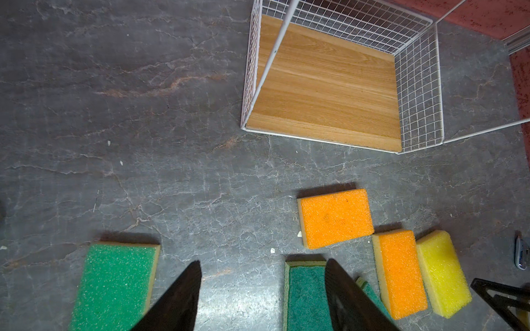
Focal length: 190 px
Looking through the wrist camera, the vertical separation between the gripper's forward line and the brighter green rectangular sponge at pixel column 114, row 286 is 11.8 cm down.
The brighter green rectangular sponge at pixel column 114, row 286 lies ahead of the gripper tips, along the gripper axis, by 6.9 cm.
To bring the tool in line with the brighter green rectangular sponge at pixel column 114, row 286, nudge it left.
